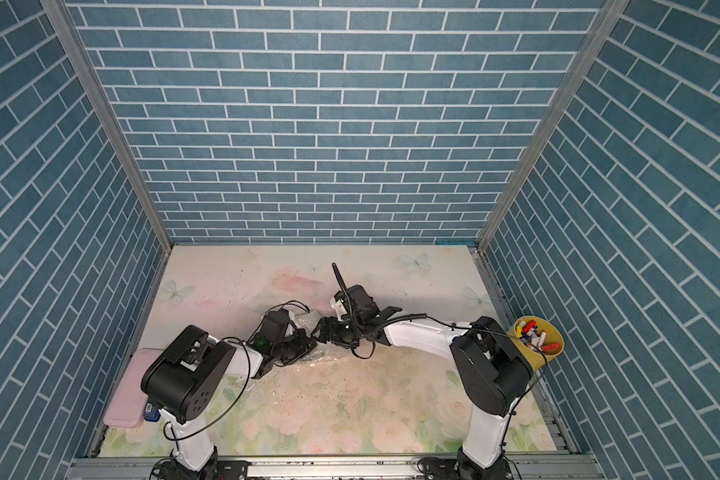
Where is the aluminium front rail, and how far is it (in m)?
(86, 478), 0.761 m
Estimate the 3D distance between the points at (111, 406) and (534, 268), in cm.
123.5
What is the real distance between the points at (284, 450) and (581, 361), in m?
0.765
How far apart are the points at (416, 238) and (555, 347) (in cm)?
58.3
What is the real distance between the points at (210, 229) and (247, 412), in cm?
67.6
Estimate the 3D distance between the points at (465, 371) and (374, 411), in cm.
40.8
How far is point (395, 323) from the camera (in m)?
0.661
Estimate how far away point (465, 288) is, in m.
1.115
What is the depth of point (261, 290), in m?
1.099
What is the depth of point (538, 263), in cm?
96.6
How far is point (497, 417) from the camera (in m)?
0.524
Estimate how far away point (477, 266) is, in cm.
119.8
